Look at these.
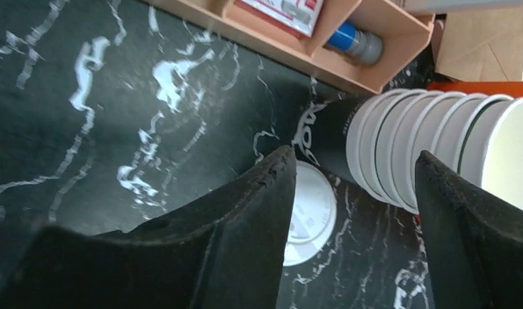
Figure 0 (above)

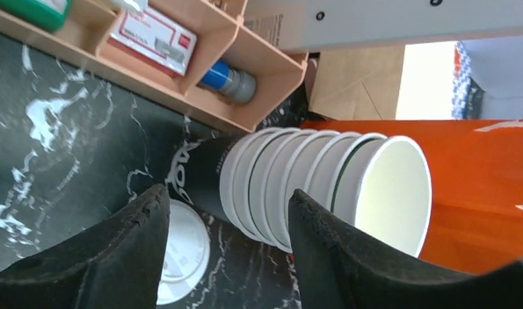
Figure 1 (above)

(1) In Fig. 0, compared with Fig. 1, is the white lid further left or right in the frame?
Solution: right
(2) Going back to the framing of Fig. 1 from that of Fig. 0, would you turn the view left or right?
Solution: right
